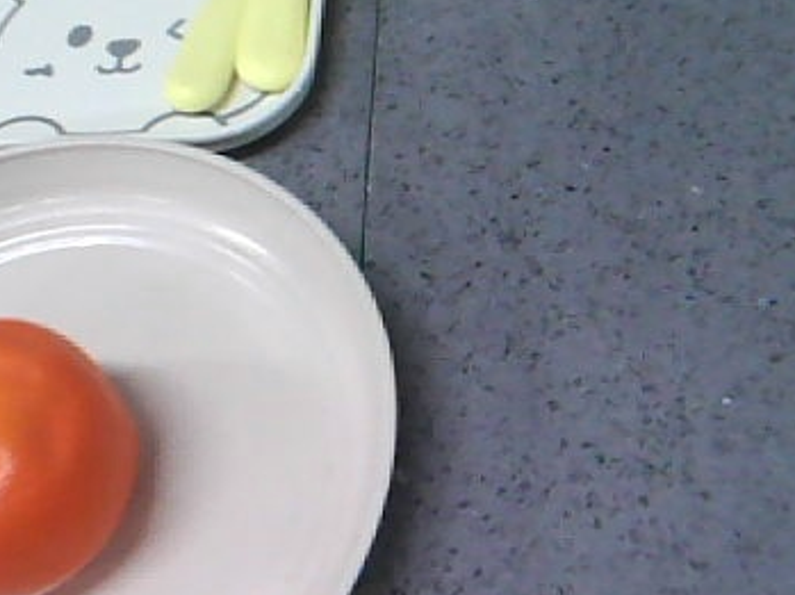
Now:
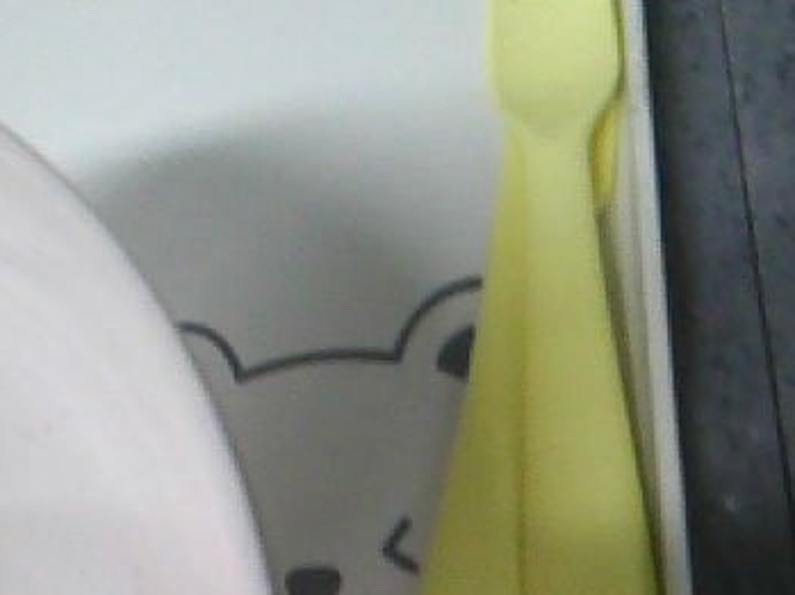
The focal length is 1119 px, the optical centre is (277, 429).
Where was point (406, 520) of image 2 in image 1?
[182, 20]
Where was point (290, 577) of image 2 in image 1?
[109, 44]
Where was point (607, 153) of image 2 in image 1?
out of view
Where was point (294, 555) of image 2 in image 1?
[116, 35]
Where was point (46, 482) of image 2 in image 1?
out of view
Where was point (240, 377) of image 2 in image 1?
out of view
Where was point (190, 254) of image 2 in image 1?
out of view
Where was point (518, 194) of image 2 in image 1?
out of view
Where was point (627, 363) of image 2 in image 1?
out of view
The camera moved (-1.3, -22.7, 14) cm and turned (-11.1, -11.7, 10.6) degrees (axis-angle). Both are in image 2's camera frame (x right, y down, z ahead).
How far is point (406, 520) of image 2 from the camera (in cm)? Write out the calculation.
In image 1: (182, 20)
Lens distortion: small
With the camera's turn undone = (182, 20) rotated by (11.1, 11.7, -10.6) degrees = (310, -239)
Parallax in y = -239 - 520 = -759 px
Pixels from centre = -239 - 429 = -668 px
Depth = (focal length · move down - pixels from centre · move ahead) / parallax = (1119 · (-22.7) - (-668) · 14) / (-759) = (-25401.3 - (-9352)) / (-759) = -16049.3 / (-759) = 21.1 cm
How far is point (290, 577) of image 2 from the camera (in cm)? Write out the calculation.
In image 1: (109, 44)
Lens distortion: small
With the camera's turn undone = (109, 44) rotated by (11.1, 11.7, -10.6) degrees = (240, -189)
Parallax in y = -189 - 577 = -766 px
Pixels from centre = -189 - 429 = -618 px
Depth = (focal length · move down - pixels from centre · move ahead) / parallax = (1119 · (-22.7) - (-618) · 14) / (-766) = (-25401.3 - (-8652)) / (-766) = -16749.3 / (-766) = 21.9 cm
